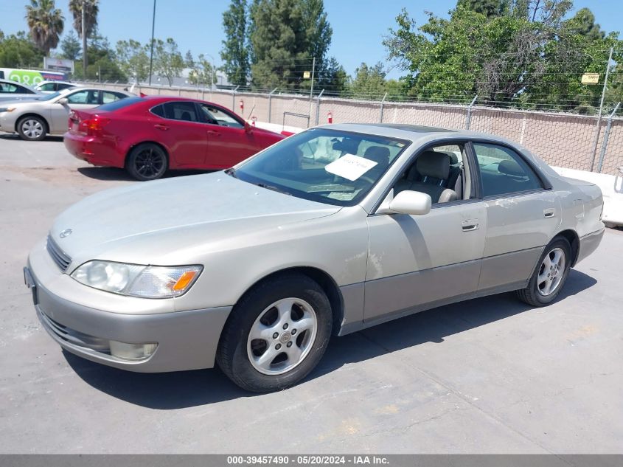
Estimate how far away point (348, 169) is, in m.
4.168
